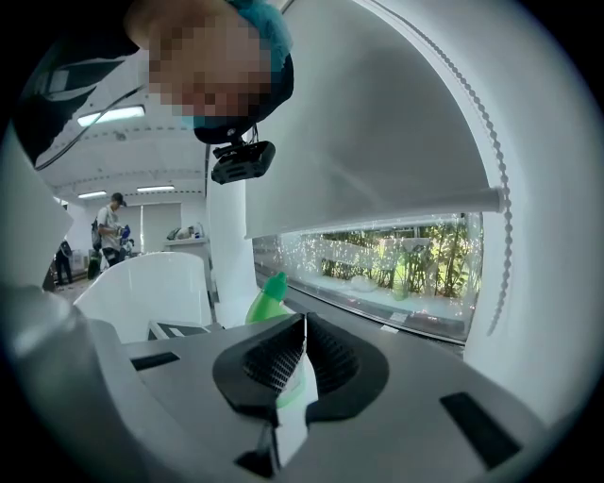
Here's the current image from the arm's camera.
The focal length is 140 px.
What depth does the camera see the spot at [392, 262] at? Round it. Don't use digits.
Fifty-two centimetres.
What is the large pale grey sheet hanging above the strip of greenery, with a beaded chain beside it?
It is a roller blind partly covering a window.
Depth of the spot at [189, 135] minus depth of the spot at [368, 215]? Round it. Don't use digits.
One hundred seventy-nine centimetres.
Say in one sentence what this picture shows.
A fisheye view from a gripper shows its black ribbed jaws in front of a bright green and white object, with a person leaning in above and a window to the right.
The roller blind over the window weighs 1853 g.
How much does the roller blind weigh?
1853 g
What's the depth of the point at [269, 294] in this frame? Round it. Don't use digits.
Eighteen centimetres.
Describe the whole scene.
A gripper with black ribbed jaws is seen up close in a bright, mostly white room, with something green and white in front of it. A person whose face is pixelated leans in from the top, wearing a device with a dark housing on the head, and other people are in the background on the left. On the right, a partly lowered blind leaves a strip of window showing green plants outside.
